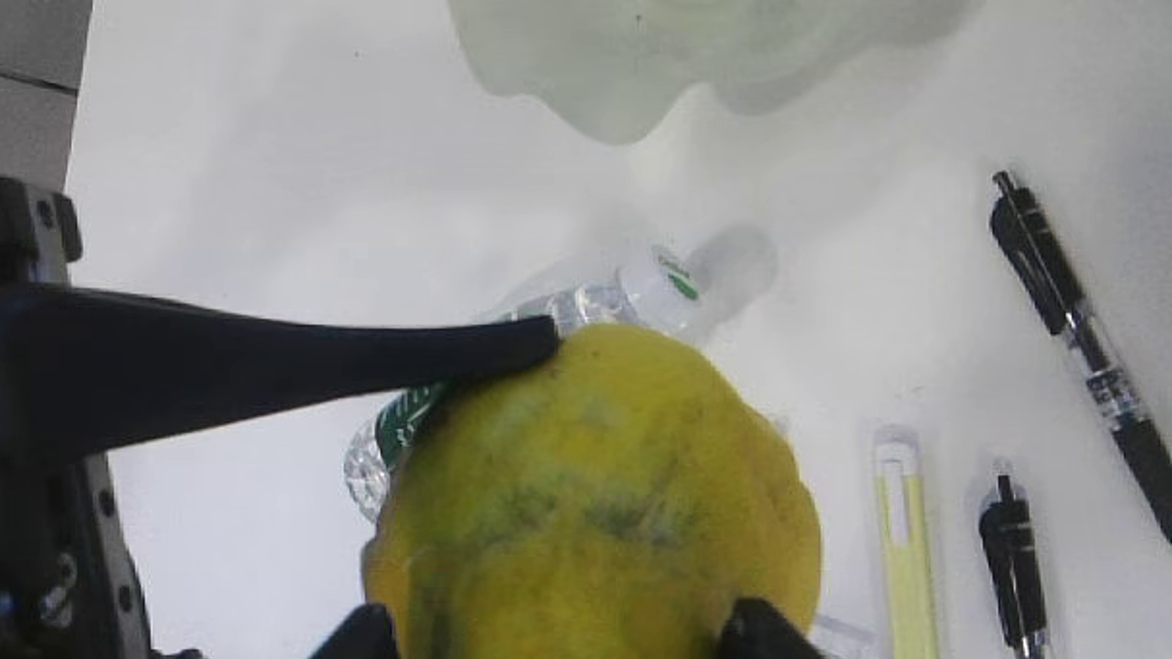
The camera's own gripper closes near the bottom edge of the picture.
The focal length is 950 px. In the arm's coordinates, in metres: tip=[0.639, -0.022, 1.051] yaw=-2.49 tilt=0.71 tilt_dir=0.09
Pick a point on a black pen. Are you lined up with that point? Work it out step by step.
Black pen: pixel (1028, 242)
Spot straight below the gripper: (548, 625)
Offset right in the image ≈ 0.015 m
Offset up in the image ≈ 0.072 m
Image right, in the arm's axes = (cos(yaw), sin(yaw)) = (cos(-2.49), sin(-2.49)) = (-0.795, -0.606)
Image up, in the arm's axes = (-sin(yaw), cos(yaw)) = (0.606, -0.795)
Move = offset right · image right + offset up · image up = 0.015 · (-0.795, -0.606) + 0.072 · (0.606, -0.795) = (0.032, -0.066) m
New position = tip + move = (0.639, -0.022) + (0.032, -0.066) = (0.671, -0.088) m
Length of the move = √(0.032² + (-0.066)²) = 0.073 m
Lined up (within 0.02 m)? 0.073 ≥ 0.02, so no
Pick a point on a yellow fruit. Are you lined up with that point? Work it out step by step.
Yellow fruit: pixel (586, 511)
Spot straight below the gripper: (548, 625)
Offset right in the image ≈ 0.009 m
Offset up in the image ≈ 0.017 m
Image right, in the arm's axes = (cos(yaw), sin(yaw)) = (cos(-2.49), sin(-2.49)) = (-0.795, -0.606)
Image up, in the arm's axes = (-sin(yaw), cos(yaw)) = (0.606, -0.795)
Move = offset right · image right + offset up · image up = 0.009 · (-0.795, -0.606) + 0.017 · (0.606, -0.795) = (0.003, -0.019) m
New position = tip + move = (0.639, -0.022) + (0.003, -0.019) = (0.642, -0.041) m
Length of the move = √(0.003² + (-0.019)²) = 0.019 m
Lined up (within 0.02 m)? 0.019 < 0.02, so yes
